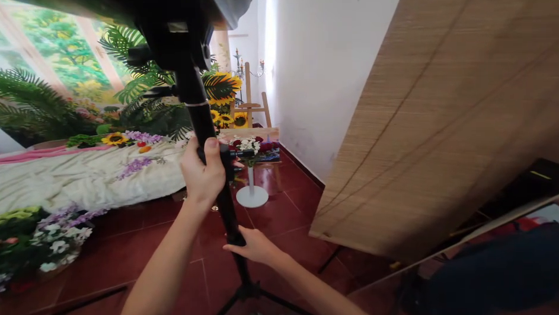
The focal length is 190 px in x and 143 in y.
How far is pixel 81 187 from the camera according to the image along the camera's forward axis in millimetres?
1249

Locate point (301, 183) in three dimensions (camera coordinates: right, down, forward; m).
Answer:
(0.195, 0.318, 1.891)

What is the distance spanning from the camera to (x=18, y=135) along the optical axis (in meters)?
1.677

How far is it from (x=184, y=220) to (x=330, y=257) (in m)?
1.460

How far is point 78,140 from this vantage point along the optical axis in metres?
1.501

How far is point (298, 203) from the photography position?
1827 millimetres

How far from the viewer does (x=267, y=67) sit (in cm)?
195.5

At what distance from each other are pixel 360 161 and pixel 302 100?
1147 millimetres

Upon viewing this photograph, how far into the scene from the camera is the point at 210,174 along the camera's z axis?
0.738 feet

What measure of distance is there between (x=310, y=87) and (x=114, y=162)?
77.47 inches

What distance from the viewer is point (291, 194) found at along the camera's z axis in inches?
70.14

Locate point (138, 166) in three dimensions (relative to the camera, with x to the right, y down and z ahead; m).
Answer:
(-0.970, 0.092, 1.171)

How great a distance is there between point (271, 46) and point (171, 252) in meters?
2.167

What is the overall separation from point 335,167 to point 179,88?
0.731 metres

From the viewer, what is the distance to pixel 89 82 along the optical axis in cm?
147.8

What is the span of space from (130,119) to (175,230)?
140.2cm

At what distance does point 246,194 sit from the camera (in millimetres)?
1671

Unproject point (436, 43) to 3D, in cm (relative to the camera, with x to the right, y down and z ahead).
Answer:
(34.8, -34.1, 45.7)

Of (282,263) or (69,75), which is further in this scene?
(69,75)
